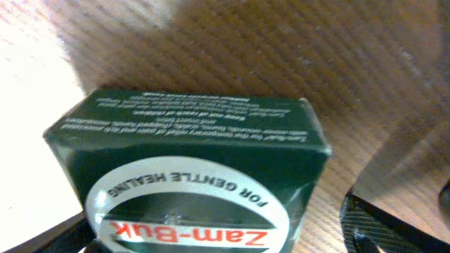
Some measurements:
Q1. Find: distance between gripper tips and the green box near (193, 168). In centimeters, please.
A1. It's 5.1 centimeters.

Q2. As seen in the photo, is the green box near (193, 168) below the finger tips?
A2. No.

